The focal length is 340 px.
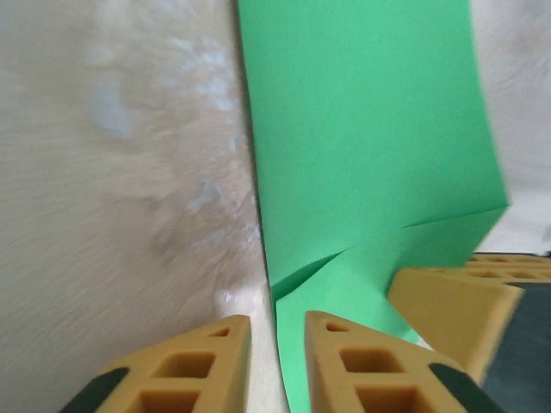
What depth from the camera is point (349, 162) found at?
11.2 cm

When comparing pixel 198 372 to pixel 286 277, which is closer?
pixel 198 372

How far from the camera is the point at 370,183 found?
0.12 metres

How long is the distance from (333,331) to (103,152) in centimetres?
6.5

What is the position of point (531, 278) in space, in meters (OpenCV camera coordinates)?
(0.090, 0.026, 0.115)

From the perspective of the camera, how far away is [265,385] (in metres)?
0.12

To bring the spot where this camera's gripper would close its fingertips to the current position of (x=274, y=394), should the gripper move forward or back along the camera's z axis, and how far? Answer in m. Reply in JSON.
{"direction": "forward", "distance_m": 0.031}

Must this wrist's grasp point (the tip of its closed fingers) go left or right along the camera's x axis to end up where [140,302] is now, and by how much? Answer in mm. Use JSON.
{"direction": "left", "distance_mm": 32}

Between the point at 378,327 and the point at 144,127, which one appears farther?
the point at 378,327

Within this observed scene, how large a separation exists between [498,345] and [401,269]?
0.04 meters

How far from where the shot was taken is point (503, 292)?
0.10m

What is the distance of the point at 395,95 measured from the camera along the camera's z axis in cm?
11.8

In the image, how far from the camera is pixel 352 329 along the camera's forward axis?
79mm

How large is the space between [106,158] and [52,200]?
1.3 centimetres

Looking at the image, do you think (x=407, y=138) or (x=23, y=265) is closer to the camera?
(x=23, y=265)

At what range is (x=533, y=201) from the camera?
27.1 cm

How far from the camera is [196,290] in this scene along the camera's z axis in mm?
90

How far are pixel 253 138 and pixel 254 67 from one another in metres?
0.02

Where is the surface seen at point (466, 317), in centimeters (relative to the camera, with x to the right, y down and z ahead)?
(6.3, 3.7, 10.8)

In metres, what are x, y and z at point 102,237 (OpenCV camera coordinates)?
(-0.036, 0.007, 0.071)

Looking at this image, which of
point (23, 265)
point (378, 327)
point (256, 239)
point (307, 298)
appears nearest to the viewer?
point (23, 265)

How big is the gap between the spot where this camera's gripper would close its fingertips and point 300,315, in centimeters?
2.8

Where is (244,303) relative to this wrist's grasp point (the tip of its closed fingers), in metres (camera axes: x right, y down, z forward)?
(-0.009, -0.004, 0.009)

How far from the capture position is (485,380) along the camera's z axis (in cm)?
10.5

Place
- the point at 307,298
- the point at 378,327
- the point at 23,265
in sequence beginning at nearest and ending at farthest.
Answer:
the point at 23,265 < the point at 307,298 < the point at 378,327

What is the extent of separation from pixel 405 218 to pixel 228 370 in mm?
98

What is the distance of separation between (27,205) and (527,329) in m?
0.14
